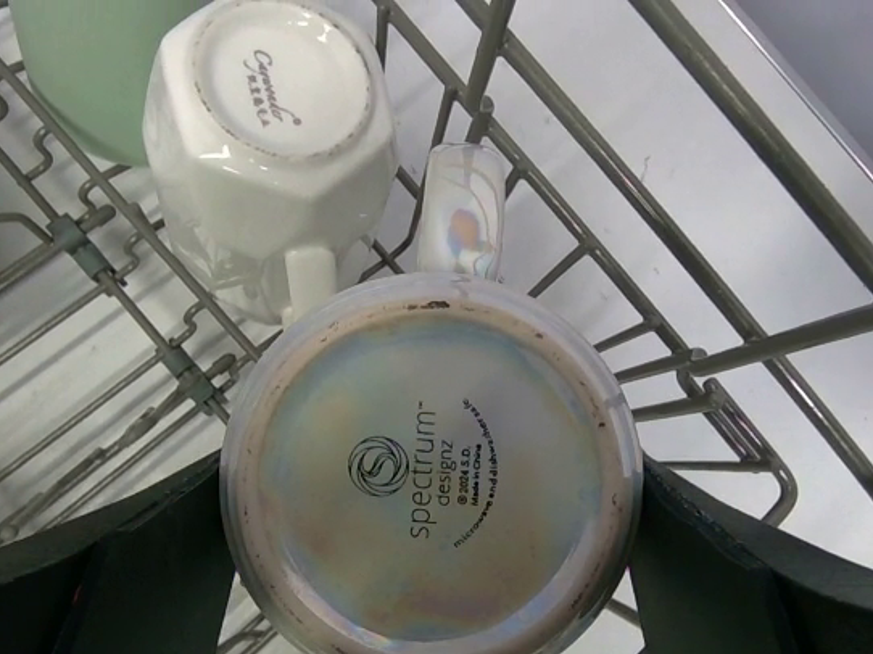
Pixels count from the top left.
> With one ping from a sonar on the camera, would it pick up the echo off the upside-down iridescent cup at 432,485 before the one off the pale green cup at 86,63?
yes
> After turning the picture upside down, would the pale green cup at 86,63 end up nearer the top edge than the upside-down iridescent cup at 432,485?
no
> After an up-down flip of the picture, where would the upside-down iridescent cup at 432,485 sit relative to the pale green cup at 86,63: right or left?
right
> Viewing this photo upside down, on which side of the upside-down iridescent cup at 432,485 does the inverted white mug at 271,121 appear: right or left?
right
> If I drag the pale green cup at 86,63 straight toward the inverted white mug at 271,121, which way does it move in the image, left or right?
right
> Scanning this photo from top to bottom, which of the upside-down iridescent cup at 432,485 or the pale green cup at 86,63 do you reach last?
the upside-down iridescent cup
